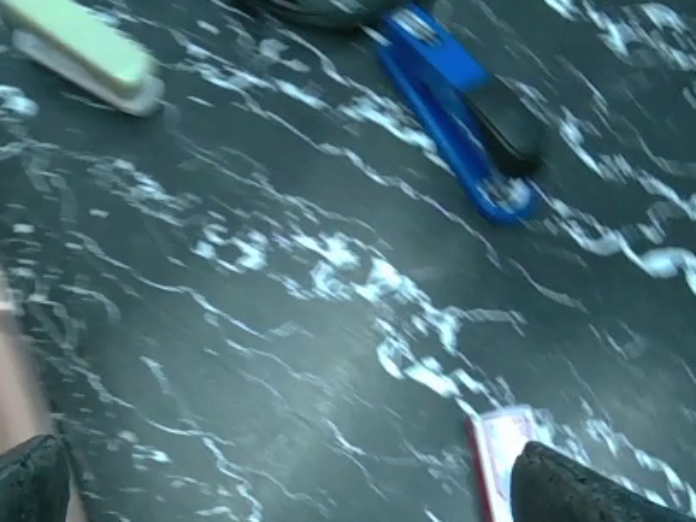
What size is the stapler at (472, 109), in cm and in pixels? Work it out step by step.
Physical size ≈ 15.2 cm
Edges: (405, 6), (535, 205)
Apparent size = √((535 - 405)² + (205 - 6)²) = 238 px
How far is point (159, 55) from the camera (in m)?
0.507
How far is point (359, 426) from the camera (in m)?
0.438
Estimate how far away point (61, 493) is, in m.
0.147
